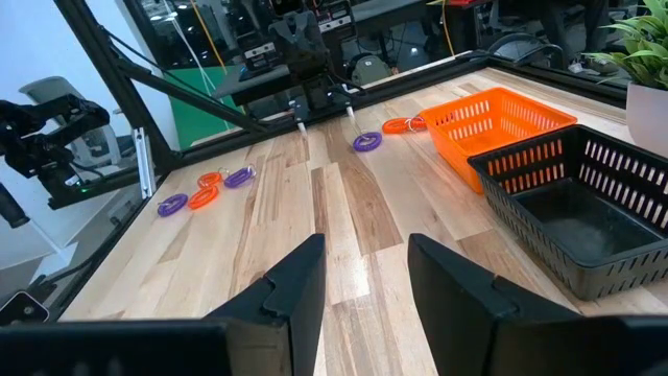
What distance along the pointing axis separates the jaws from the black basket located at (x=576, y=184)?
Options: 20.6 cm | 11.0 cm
20.6 cm
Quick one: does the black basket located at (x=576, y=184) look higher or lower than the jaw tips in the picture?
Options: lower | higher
higher
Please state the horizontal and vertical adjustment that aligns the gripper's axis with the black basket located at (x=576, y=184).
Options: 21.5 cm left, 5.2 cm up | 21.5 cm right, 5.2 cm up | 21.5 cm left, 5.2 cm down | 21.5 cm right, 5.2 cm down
21.5 cm right, 5.2 cm down
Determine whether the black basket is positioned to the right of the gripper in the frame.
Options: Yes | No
Yes
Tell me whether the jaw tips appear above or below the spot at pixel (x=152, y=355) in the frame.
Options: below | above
above
